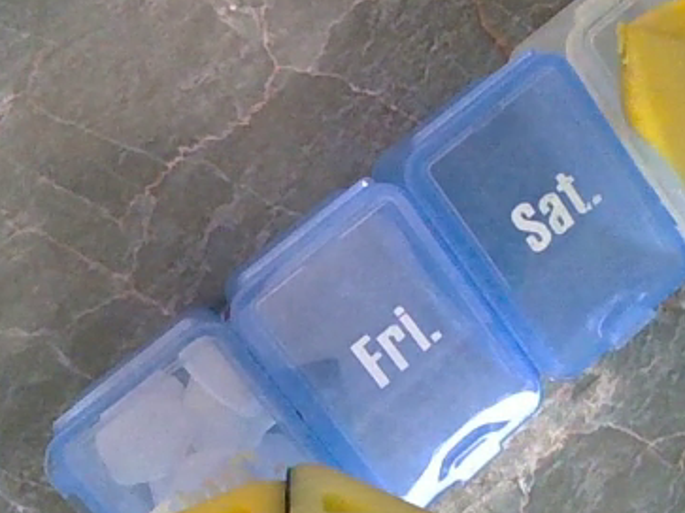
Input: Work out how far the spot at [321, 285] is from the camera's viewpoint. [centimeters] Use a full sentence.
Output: Along the camera's viewing axis, the spot at [321, 285] is 9.6 centimeters out.
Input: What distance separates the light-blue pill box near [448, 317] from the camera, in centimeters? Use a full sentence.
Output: From the lens, the light-blue pill box near [448, 317] is about 10.0 centimeters away.
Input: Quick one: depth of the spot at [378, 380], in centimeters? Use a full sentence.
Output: The camera is separated from the spot at [378, 380] by 9.9 centimeters.
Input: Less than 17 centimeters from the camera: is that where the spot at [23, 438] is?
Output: Yes.
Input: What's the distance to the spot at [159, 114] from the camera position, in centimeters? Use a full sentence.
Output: Along the camera's viewing axis, the spot at [159, 114] is 10.9 centimeters out.
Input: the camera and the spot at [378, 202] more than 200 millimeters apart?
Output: No.
